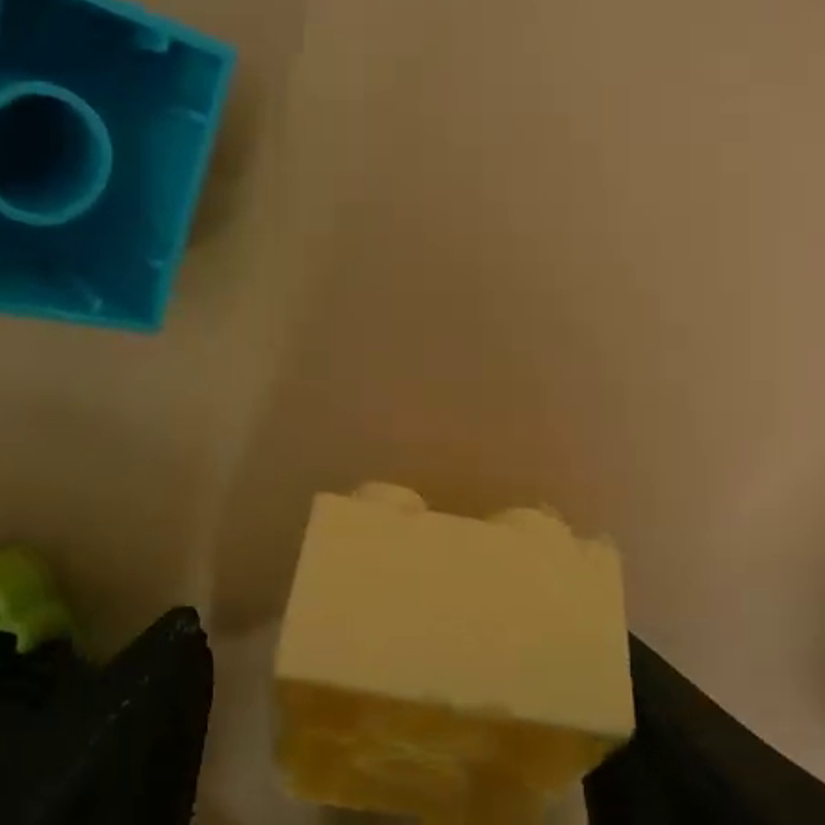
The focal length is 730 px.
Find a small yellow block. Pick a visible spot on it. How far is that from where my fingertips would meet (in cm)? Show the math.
Where the fingertips would meet: at (382, 649), depth ~ 9.5 cm
Small yellow block: at (451, 675), depth ~ 6.5 cm
Ahead = object depth - fingertip depth = 6.5 - 9.5 = -3.0 cm
Right of the fingertips ~ 0.6 cm
Down from the fingertips ~ -0.9 cm
Distance = sqrt(ahead**2 + right**2 + down**2) = sqrt((-3.0)**2 + 0.6**2 + (-0.9)**2) = 3.2 cm
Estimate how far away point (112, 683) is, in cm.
7.0
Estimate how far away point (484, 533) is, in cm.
7.3
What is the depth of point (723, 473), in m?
0.094
